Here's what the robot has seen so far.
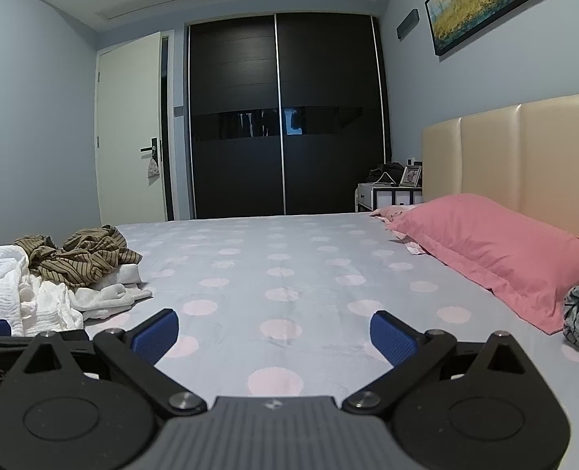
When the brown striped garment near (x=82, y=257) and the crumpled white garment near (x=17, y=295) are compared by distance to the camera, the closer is the crumpled white garment.
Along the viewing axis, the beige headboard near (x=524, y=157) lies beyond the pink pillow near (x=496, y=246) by 0.18 meters.
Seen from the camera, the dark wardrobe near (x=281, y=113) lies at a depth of 2.40 meters.
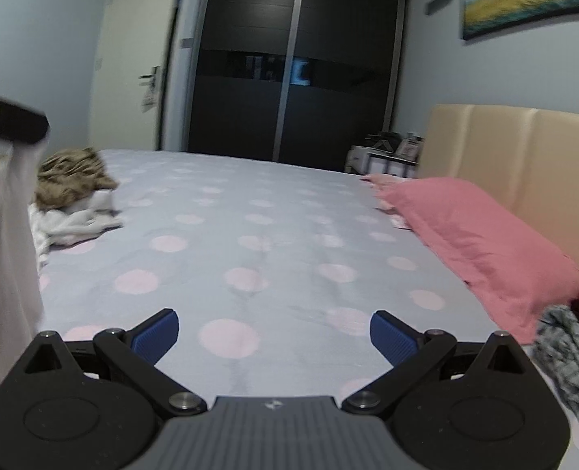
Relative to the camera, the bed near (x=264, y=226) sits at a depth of 0.72 meters.
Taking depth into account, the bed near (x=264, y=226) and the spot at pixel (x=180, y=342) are 0.42 meters apart.
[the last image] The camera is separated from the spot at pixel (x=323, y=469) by 0.04 meters.
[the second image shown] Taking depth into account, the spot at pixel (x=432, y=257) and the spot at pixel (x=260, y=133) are 1.99 meters apart.
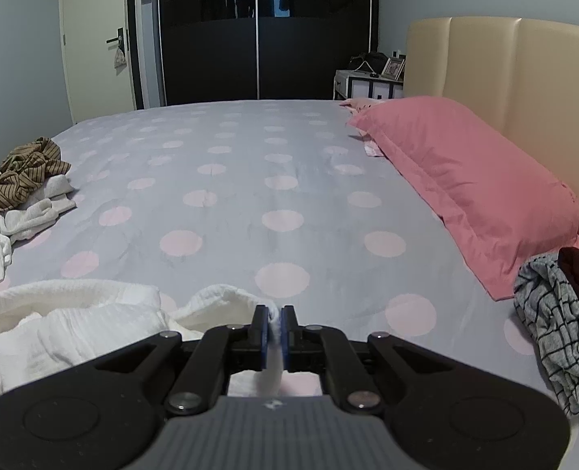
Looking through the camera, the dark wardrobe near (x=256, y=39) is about 1.97 meters away.
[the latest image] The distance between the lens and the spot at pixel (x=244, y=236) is 0.48 meters.
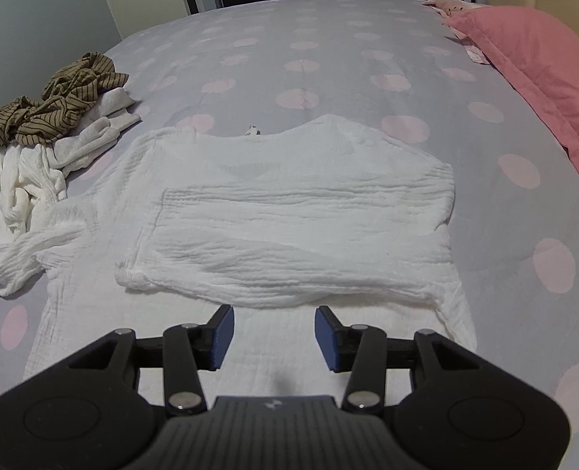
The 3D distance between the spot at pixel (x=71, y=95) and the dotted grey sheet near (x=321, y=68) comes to 0.47 meters.
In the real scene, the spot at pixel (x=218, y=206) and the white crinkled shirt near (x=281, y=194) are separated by 0.07 meters, point to point.
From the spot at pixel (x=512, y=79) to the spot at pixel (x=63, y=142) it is 0.89 meters.
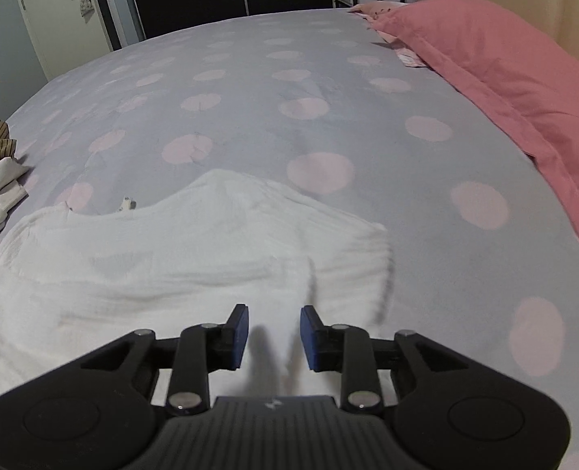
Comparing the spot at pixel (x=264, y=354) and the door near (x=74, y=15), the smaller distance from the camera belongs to the spot at pixel (x=264, y=354).
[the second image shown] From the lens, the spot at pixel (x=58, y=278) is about 0.37 meters away.
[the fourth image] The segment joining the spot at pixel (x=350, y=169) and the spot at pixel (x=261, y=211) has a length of 0.11 meters.
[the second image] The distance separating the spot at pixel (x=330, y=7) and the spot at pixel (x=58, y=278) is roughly 2.63 meters.
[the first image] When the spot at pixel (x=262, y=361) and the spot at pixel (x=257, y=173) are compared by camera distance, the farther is the spot at pixel (x=257, y=173).
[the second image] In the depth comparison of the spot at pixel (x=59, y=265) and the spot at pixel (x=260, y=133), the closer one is the spot at pixel (x=59, y=265).
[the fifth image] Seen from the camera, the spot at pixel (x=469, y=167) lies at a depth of 0.31 meters.
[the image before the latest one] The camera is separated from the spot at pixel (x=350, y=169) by 0.33 meters.
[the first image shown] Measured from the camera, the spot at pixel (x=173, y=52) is 2.20 meters away.
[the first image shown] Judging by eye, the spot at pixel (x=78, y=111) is 2.02 meters from the camera.
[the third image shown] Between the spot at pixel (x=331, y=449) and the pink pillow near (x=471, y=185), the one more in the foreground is the spot at pixel (x=331, y=449).
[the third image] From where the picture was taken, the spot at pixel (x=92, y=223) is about 0.50 meters away.
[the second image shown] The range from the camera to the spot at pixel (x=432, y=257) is 0.69 meters.
